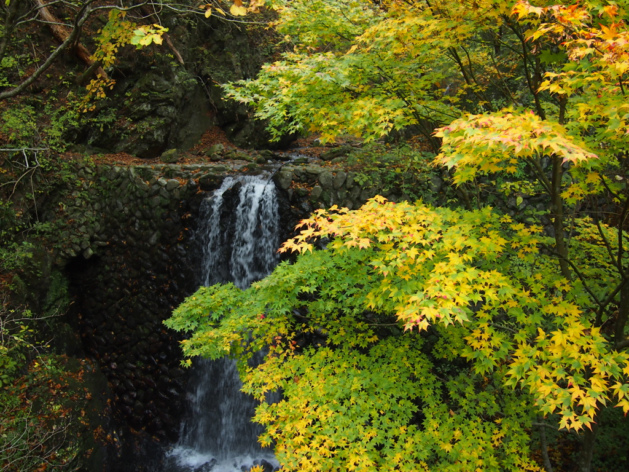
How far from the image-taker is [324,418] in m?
3.50

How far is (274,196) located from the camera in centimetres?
755

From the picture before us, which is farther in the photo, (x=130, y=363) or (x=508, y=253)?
(x=130, y=363)

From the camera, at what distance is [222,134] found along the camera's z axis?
11.4m

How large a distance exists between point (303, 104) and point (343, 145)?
5456mm

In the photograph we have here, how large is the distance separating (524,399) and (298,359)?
9.48 feet

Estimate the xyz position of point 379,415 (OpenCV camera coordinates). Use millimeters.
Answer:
(685, 1893, 3930)

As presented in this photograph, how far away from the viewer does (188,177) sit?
27.3ft

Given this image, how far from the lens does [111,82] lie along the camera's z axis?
22.2 ft

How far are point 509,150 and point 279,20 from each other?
398 cm

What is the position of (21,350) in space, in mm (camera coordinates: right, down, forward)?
(-5301, 2064, 6730)

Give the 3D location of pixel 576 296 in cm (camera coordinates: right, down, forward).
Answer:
(251, 58, 356)

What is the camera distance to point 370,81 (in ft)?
19.4

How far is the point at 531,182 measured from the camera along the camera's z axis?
6.70 metres

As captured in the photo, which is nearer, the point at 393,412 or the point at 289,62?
the point at 393,412

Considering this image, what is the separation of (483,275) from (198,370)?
6.42 meters

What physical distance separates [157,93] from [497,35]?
28.6 feet

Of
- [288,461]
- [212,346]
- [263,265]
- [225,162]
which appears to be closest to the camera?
[288,461]

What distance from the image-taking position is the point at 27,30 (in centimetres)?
923

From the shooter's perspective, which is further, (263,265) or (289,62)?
(263,265)

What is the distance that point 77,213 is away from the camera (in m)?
8.49

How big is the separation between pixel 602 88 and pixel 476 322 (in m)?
2.02

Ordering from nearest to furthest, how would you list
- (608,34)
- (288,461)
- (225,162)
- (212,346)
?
(608,34)
(288,461)
(212,346)
(225,162)
